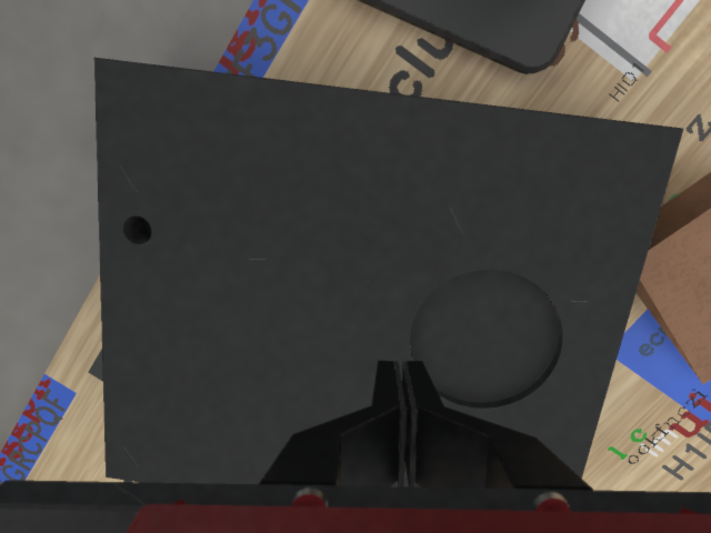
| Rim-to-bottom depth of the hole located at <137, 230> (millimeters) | 15 millimetres |
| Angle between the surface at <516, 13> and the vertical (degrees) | 90° |
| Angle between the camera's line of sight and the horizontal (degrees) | 74° |
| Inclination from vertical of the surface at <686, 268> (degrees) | 73° |
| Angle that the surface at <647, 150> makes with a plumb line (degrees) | 90° |
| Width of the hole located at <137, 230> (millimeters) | 10 millimetres |
